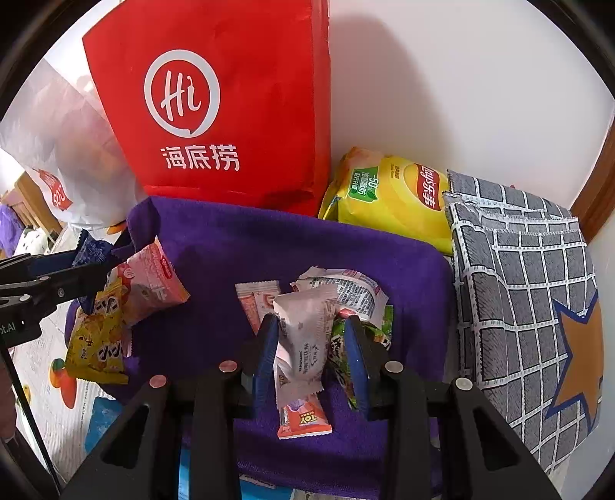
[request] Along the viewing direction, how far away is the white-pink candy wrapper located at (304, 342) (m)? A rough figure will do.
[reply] It's about 0.13 m away.
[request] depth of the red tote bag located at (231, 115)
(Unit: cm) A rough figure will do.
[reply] 14 cm, roughly.
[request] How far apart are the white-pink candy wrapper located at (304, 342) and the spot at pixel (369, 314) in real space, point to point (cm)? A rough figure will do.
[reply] They're about 5 cm apart.
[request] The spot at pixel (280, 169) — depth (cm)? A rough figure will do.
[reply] Around 18 cm.
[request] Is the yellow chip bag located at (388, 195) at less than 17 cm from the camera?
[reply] nope
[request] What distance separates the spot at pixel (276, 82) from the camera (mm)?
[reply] Its depth is about 118 mm.
